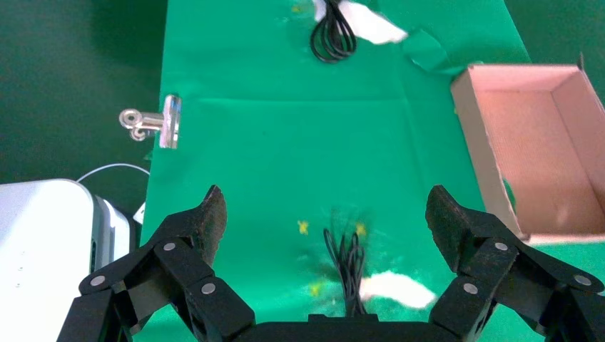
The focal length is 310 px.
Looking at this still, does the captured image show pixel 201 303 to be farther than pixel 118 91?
No

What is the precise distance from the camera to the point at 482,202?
1.326 feet

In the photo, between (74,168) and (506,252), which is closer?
(506,252)

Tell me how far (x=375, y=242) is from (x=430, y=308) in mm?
91

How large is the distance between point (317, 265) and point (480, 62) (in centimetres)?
42.8

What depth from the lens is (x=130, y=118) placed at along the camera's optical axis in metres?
0.330

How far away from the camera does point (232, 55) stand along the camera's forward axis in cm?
43.8

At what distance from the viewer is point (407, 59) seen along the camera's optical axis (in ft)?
1.586

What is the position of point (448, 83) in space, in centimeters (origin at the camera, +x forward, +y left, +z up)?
(47.8, -22.2, 14.1)

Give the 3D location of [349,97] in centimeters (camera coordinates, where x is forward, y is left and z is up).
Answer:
(43.9, -6.4, 10.9)

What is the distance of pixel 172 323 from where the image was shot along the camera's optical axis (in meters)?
0.302

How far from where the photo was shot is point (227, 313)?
0.239 ft

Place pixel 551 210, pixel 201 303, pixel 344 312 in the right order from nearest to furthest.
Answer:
pixel 201 303 < pixel 344 312 < pixel 551 210

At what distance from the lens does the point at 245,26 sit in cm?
46.3

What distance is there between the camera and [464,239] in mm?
113

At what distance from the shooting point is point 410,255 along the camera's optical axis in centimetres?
36.2

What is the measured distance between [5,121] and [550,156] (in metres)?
0.712

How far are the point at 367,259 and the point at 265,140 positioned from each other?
7.45 inches

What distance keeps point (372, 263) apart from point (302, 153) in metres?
0.156

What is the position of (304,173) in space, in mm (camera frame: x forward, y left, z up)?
(384, -1, 1)

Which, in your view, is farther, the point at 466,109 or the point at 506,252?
the point at 466,109

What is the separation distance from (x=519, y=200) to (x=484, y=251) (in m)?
0.395

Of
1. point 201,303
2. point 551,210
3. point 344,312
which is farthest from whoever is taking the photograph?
point 551,210
